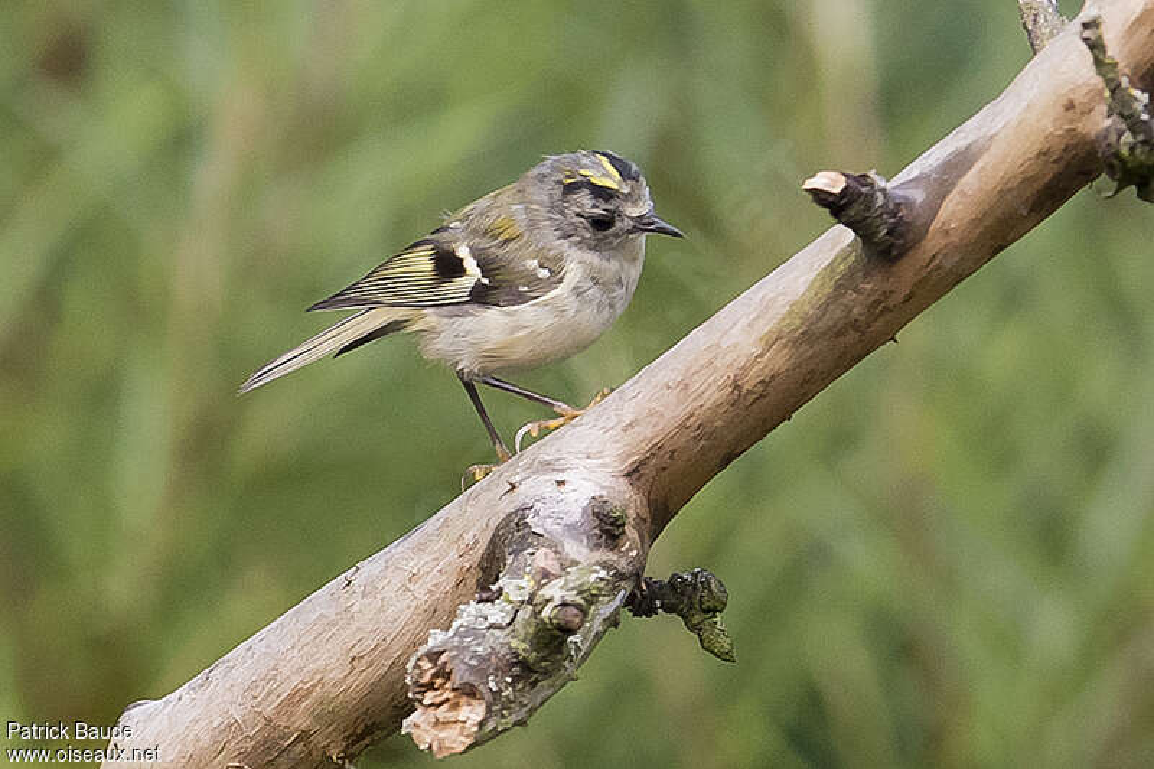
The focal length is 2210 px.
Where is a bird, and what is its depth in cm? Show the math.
Pixel: (504, 280)
Endpoints: (240, 388), (651, 207)
Size in the image = √((651 − 240)² + (388 − 207)²) = 449 px
Physical size ≈ 8.4 cm
Depth = focal length × physical size / size in the image = 2210 × 8.4 / 449 = 41.3 cm
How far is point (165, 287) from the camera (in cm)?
42.9
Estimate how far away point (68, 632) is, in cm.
42.3
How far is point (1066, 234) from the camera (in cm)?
46.9
